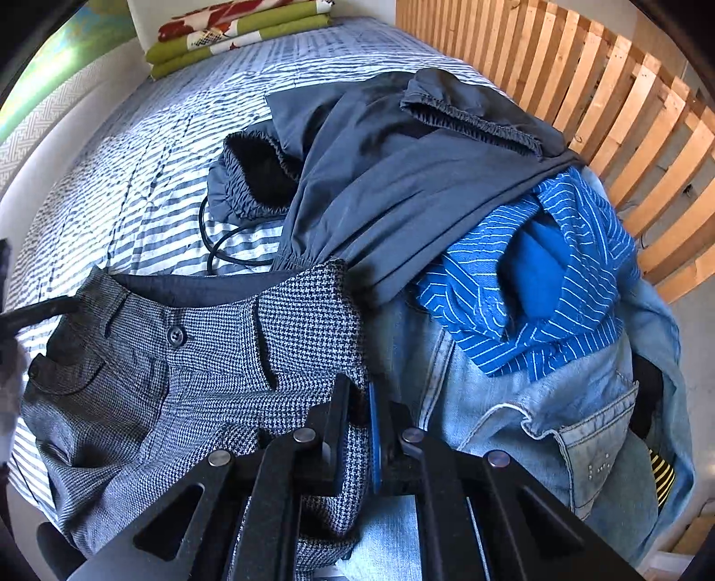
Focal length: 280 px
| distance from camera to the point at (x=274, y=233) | 10.5 inches |
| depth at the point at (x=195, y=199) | 11.7 inches |
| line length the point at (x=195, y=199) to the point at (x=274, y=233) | 5.7 inches |
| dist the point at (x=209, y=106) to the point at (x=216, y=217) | 14.6 inches |
